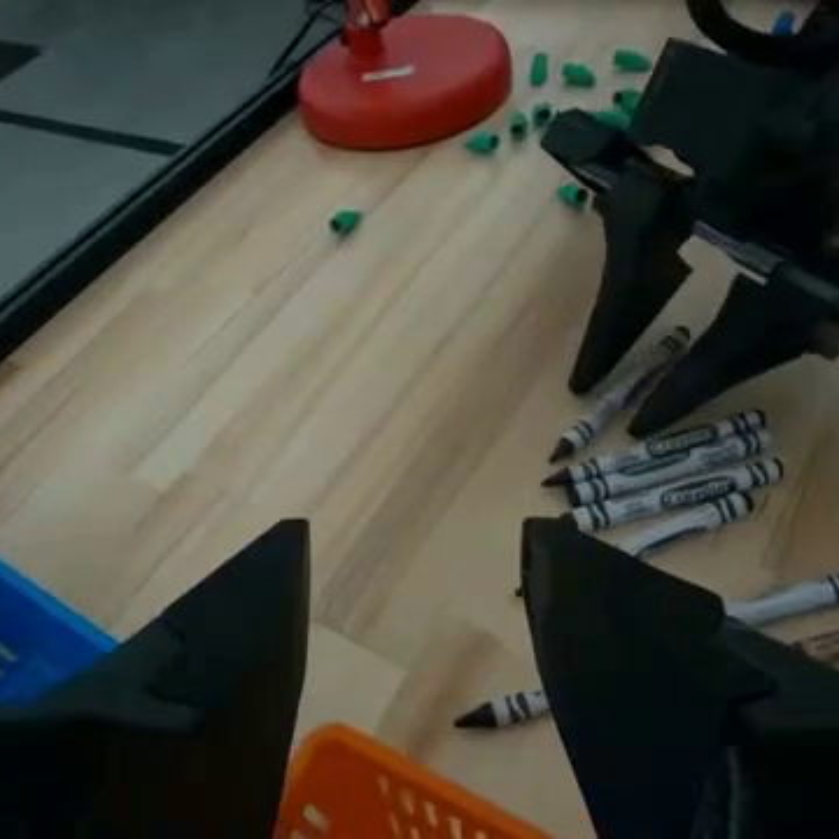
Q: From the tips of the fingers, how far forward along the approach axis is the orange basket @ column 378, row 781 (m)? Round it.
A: 0.06
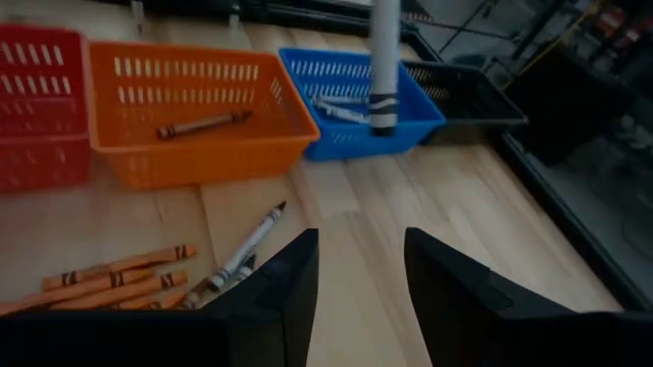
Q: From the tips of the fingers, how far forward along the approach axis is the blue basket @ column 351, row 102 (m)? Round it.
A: 0.31
